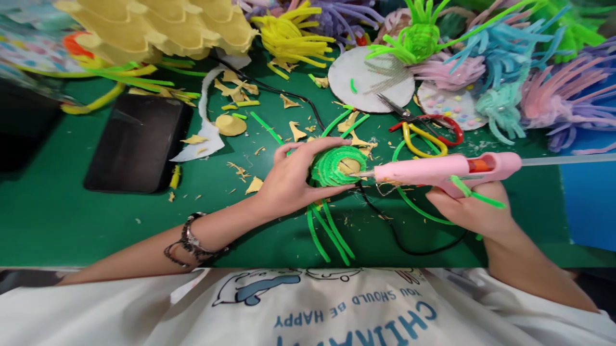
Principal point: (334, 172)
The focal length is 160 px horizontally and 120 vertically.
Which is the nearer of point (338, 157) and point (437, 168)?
point (437, 168)

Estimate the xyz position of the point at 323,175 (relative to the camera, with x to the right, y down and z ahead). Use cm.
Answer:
(-1.1, 0.4, 15.3)

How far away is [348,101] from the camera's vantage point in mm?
243

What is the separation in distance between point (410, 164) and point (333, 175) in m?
0.069

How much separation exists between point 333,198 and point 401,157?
137mm

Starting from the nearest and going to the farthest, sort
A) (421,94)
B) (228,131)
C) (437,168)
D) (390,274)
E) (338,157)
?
(437,168)
(338,157)
(390,274)
(228,131)
(421,94)

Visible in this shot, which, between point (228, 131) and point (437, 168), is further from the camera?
point (228, 131)

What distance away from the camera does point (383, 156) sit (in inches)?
9.45

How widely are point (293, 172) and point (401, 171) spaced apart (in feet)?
0.310

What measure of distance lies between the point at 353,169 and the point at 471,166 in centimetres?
9.7

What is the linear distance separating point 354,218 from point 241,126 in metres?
0.232

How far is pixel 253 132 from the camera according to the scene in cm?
22.5

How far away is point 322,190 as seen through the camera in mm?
168

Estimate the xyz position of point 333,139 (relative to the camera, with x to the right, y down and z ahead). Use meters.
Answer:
(-0.001, -0.040, 0.144)

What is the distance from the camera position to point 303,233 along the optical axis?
20.5 cm

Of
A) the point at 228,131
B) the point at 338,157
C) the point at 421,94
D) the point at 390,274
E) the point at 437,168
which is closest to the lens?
the point at 437,168

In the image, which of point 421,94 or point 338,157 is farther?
point 421,94

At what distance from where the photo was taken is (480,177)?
0.411 ft

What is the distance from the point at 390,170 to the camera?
137mm

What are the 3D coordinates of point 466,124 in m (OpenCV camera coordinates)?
(0.219, -0.105, 0.262)

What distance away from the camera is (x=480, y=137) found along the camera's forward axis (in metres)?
0.274

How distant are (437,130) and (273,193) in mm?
284

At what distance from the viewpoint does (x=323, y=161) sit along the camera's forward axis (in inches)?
5.93
